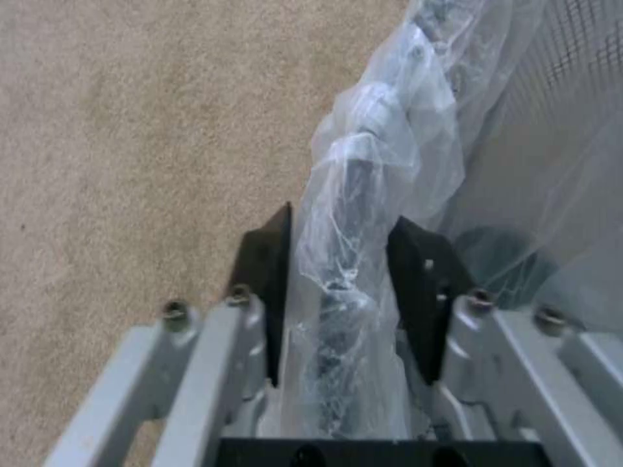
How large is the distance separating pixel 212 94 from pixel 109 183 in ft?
0.495

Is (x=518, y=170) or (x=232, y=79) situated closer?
(x=518, y=170)

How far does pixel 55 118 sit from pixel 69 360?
249 millimetres

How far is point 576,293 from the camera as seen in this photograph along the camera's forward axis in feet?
0.594

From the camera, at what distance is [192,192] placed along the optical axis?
1.198 feet

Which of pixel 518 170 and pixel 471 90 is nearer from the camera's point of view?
pixel 471 90

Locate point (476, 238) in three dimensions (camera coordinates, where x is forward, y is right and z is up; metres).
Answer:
(0.206, 0.109, -0.002)

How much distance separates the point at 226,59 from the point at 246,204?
0.148m

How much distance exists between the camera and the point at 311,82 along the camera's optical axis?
366 millimetres

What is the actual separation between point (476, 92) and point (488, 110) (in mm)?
21

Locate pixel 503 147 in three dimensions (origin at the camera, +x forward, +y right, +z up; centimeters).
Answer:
(17.7, 11.0, 3.7)

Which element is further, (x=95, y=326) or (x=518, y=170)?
(x=95, y=326)

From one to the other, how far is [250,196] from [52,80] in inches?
13.11

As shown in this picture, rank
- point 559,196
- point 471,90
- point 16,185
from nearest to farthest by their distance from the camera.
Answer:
point 471,90, point 559,196, point 16,185

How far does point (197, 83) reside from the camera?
1.283 feet

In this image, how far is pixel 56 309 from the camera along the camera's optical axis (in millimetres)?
363

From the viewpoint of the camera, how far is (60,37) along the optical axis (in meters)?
0.450

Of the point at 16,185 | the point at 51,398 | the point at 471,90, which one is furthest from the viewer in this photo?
the point at 16,185

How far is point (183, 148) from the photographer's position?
378 mm

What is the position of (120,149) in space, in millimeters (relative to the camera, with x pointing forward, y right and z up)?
(392, -238, 80)

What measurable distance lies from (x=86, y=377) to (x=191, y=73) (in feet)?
0.956

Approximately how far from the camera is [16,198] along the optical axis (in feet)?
1.336

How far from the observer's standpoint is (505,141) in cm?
17.5
